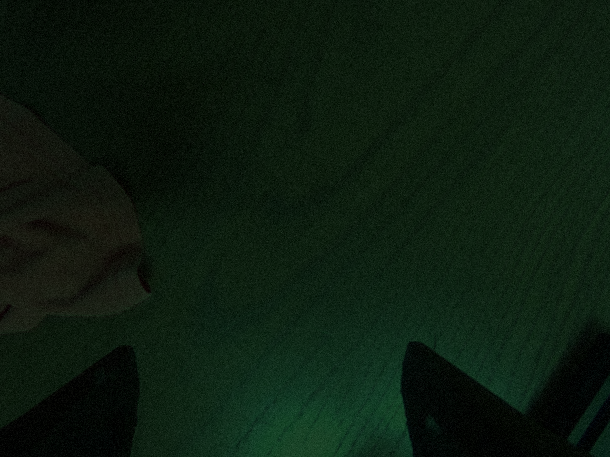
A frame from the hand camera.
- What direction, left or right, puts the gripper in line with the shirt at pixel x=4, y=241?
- left
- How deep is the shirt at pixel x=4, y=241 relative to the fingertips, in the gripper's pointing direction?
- 0.127 m
